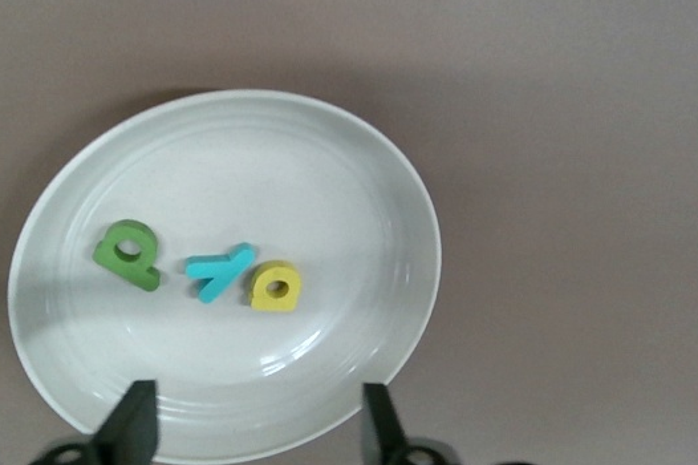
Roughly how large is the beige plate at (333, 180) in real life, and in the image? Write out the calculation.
Actual span ≈ 19.3 cm
Edge pixels: (15, 347), (433, 208)
Span in the image = √((433 − 15)² + (347 − 208)²) = 441 px
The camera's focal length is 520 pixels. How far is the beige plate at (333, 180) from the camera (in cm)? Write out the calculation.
Depth = focal length × actual span / span in the image = 520 × 19.3 / 441 = 22.8 cm
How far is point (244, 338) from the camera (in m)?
0.27
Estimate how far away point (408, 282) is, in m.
0.27
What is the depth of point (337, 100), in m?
0.24
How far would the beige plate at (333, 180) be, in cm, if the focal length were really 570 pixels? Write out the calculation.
Depth = focal length × actual span / span in the image = 570 × 19.3 / 441 = 24.9 cm
